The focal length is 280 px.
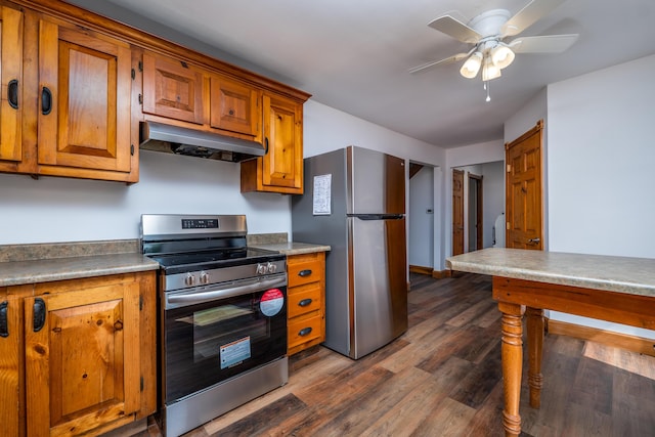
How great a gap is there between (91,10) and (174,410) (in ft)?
7.29

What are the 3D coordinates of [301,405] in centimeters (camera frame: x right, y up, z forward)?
(-16, -116, 173)

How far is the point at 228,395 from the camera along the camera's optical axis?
5.46 ft

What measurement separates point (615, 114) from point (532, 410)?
2635 millimetres

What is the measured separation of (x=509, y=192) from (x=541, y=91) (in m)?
1.24

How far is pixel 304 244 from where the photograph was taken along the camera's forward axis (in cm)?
259

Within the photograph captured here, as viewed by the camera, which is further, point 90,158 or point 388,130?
point 388,130

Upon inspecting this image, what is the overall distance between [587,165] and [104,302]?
3870 millimetres

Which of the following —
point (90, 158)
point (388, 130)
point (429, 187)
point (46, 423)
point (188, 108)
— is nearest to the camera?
point (46, 423)

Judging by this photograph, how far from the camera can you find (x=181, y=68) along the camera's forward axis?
1811 millimetres

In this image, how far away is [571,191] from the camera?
8.87 ft

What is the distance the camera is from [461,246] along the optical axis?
5551mm

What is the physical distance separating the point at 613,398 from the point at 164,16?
3795 mm

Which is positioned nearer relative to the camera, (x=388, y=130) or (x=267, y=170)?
(x=267, y=170)

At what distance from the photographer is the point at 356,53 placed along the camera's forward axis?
7.23 ft

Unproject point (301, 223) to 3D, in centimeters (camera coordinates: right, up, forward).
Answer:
(-25, -5, 271)

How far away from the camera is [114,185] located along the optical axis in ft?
6.05

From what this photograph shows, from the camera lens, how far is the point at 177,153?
81.0 inches

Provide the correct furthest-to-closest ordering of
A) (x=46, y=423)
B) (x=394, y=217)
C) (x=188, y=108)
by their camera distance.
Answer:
(x=394, y=217)
(x=188, y=108)
(x=46, y=423)

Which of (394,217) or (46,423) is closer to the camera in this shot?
(46,423)

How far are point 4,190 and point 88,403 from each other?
1227 millimetres

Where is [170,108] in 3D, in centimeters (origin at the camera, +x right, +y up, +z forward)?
(-100, 70, 178)

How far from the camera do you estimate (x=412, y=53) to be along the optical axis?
7.21ft
